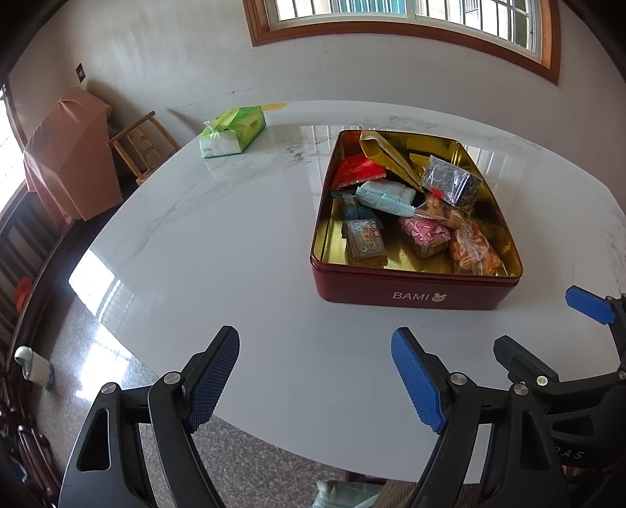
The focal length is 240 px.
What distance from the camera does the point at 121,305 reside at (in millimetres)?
227

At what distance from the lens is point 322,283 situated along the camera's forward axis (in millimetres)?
181

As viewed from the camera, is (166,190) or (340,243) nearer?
(340,243)

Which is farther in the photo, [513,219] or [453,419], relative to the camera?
[513,219]

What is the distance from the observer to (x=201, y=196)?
330 mm

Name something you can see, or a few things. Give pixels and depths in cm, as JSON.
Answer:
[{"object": "green tissue pack", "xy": [231, 131], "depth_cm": 37.0}, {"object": "pink packet", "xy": [426, 234], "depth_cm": 19.9}, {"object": "red tin", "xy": [415, 290], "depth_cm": 16.5}, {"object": "dark block", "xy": [449, 183], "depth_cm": 18.5}, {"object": "light blue packet", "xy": [385, 195], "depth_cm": 20.9}, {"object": "wooden chair", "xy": [142, 147], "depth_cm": 115.6}]

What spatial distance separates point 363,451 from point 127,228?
17.70 inches

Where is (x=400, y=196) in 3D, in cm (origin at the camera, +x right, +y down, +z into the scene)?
(8.1, -6.4, 21.0)

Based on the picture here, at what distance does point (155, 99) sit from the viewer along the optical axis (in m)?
1.095

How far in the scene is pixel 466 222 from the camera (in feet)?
0.651

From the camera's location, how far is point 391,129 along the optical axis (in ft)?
1.310

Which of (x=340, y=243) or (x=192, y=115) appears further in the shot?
(x=192, y=115)

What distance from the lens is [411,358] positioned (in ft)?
0.291

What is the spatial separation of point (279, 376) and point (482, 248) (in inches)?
8.04

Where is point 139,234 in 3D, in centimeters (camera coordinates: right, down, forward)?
(-27.3, -4.6, 30.3)

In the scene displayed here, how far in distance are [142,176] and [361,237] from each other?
1.545 m

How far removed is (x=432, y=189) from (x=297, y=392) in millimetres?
217

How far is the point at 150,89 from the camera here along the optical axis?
1.028m
